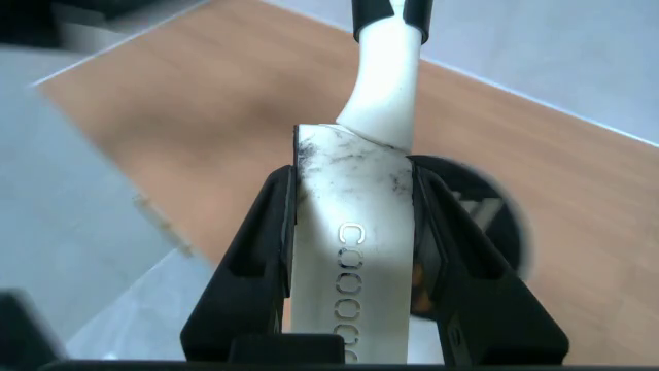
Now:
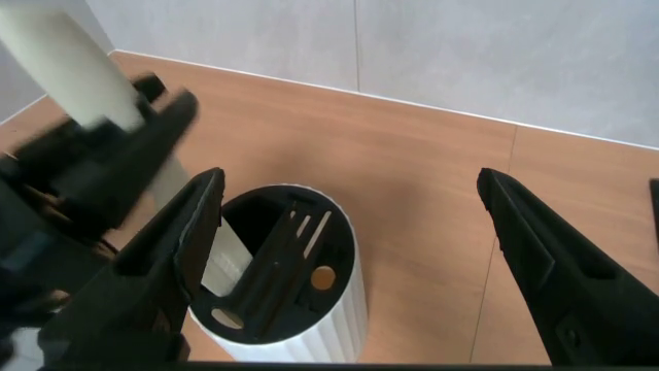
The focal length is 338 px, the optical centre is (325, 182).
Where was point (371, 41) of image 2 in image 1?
[528, 23]
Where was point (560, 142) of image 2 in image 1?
out of view
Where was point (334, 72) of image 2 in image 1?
[468, 51]
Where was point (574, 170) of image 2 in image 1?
out of view
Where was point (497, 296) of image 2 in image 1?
[630, 336]
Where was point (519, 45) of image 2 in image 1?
out of view
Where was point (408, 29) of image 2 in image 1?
[583, 16]
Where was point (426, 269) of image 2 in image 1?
[546, 284]
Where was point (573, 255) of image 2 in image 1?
on the gripper
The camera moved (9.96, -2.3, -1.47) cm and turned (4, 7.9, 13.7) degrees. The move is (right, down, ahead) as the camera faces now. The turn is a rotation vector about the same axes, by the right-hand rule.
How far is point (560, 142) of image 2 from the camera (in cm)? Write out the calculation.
In image 1: out of view, so can't triangulate
Depth ≈ 54.1 cm
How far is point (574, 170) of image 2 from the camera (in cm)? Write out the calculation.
In image 1: out of view, so can't triangulate
Depth ≈ 50.4 cm
